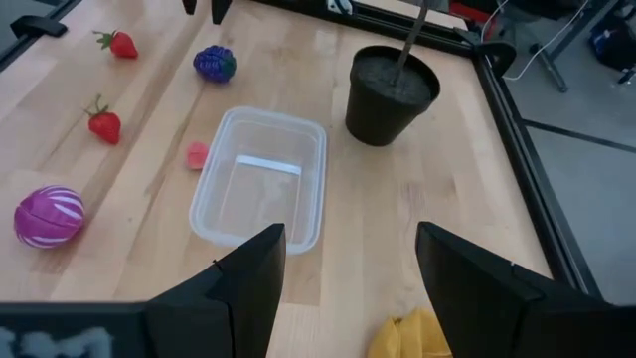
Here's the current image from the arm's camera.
Which side of the striped magenta fruit @ column 50, row 213, left or right from the camera's view, is farther from the purple bumpy fruit @ column 215, row 61 for a hand to reach in?
Left
After rotating the image a quarter turn to the right, would the purple bumpy fruit @ column 215, row 61 sit below or above the striped magenta fruit @ column 50, row 213?
Below
If a torch held at the camera lights two identical objects, which ends up lit more weakly, the purple bumpy fruit @ column 215, row 61 or the striped magenta fruit @ column 50, row 213?
The purple bumpy fruit
